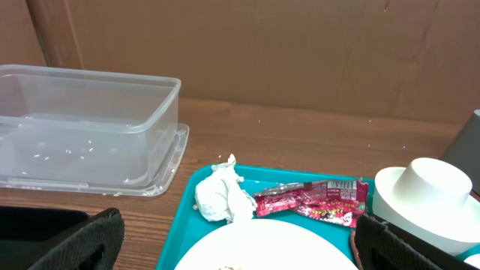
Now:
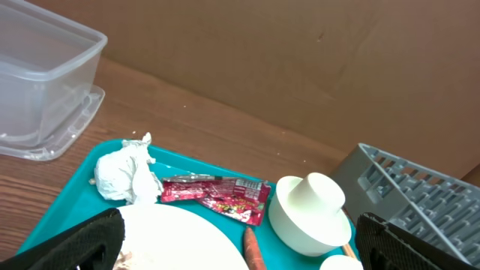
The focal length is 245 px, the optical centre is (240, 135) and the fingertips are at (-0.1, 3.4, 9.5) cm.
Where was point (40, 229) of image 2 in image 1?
[165, 253]
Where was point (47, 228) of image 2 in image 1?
[170, 252]
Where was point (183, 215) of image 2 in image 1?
[280, 227]
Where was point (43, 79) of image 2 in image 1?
[142, 130]
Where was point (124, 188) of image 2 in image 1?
[222, 209]
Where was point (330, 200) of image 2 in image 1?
[450, 187]
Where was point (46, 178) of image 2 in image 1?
[161, 209]
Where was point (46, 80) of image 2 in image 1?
[145, 129]
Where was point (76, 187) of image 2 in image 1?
[184, 214]
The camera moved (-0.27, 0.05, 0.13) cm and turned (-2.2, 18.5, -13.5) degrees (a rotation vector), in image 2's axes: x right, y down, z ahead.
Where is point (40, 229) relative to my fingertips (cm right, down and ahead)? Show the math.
Same point in image 1: (165, 253)
Lens distortion: small
With the camera's turn undone = (165, 253) rotated by (2.2, -18.5, 13.5) degrees = (37, 229)
Shift in x = 37 − 40 = -3 px, too small to triangulate
Depth ≈ 19.6 cm
Right of the camera ≈ -16.3 cm
Down from the camera ≈ 7.6 cm
From the fingertips = (right, down, depth) − fingertips = (-16.3, 7.6, 19.6) − (-0.1, 3.4, 9.5) = (-16.2, 4.2, 10.1) cm
Between the fingers? no
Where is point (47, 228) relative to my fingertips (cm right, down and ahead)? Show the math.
Same point in image 1: (170, 252)
Lens distortion: small
With the camera's turn undone = (170, 252) rotated by (2.2, -18.5, 13.5) degrees = (44, 228)
Shift in x = 44 − 47 = -3 px, too small to triangulate
Depth ≈ 20.4 cm
Right of the camera ≈ -16.3 cm
Down from the camera ≈ 7.9 cm
From the fingertips = (right, down, depth) − fingertips = (-16.3, 7.9, 20.4) − (-0.1, 3.4, 9.5) = (-16.2, 4.5, 10.9) cm
Between the fingers? no
